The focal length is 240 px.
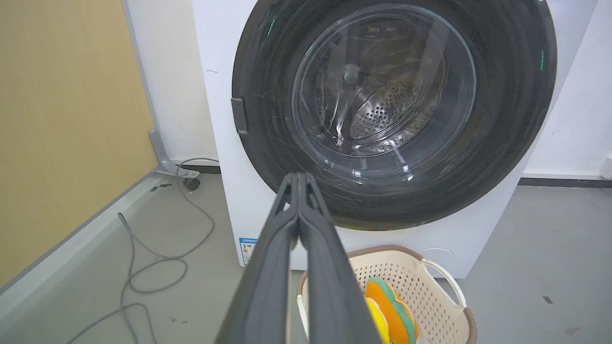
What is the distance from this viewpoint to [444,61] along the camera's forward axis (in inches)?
15.24

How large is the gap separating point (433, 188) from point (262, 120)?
34.1 cm

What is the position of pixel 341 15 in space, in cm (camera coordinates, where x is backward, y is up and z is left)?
(-35.2, 23.2, -5.8)

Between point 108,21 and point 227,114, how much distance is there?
740mm

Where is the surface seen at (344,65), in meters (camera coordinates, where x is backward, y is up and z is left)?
(-0.416, 0.182, -0.073)

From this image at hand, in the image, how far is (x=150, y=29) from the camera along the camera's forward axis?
0.86 meters

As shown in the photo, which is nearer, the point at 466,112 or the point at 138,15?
the point at 466,112

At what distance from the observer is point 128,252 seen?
2.437 ft

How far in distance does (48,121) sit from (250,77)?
0.68m

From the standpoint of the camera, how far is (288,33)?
0.35 metres

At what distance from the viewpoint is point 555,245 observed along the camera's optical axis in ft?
2.37

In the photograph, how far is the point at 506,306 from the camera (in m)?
0.56

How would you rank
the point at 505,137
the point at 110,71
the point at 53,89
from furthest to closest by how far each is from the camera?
1. the point at 110,71
2. the point at 53,89
3. the point at 505,137

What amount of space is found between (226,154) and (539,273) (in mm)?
919

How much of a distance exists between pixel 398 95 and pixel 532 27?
0.670 ft

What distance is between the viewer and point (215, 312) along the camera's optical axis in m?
0.58

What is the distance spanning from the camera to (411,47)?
0.39m

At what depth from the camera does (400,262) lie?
0.55 meters

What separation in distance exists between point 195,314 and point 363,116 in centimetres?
61.7

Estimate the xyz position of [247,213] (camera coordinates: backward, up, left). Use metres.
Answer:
(-0.550, -0.111, 0.131)

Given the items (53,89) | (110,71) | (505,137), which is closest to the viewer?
(505,137)

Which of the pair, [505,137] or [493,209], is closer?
[505,137]

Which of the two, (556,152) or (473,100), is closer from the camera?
(473,100)
